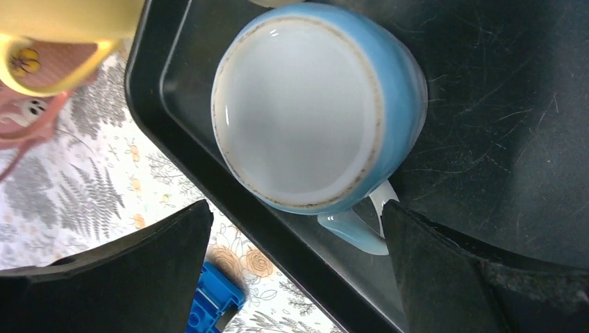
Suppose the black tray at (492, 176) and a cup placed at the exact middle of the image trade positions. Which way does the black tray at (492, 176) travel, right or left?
Left
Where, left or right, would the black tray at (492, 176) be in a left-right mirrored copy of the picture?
Left
